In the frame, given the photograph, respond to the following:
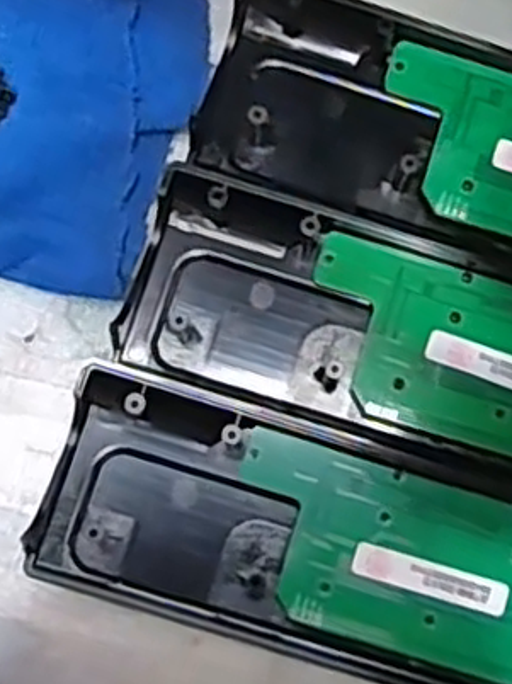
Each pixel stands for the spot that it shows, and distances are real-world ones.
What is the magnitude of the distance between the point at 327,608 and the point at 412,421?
64 millimetres

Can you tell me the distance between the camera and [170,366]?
12.74 inches

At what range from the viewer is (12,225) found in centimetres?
32.7

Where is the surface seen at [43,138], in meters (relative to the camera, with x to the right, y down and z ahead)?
(-0.068, -0.066, 0.334)

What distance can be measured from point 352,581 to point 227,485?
0.050 meters

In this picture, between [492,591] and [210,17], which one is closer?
[492,591]

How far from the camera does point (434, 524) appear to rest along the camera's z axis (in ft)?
1.006

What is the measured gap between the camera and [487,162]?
1.073 feet

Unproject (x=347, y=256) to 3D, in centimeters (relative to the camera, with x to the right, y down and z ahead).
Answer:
(3.0, -2.8, 32.3)

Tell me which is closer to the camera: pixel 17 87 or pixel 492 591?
pixel 492 591

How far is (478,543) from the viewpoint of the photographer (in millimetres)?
305

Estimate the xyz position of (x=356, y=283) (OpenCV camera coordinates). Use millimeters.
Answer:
(33, -19, 322)

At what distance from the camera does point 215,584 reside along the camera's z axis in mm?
311

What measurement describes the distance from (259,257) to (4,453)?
0.339 feet

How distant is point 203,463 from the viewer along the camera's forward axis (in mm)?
316

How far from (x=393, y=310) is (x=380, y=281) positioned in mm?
10

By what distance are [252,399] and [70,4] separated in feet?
0.473

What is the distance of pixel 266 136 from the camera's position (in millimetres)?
337

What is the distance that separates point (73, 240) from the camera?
0.326 metres

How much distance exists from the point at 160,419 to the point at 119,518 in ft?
0.109
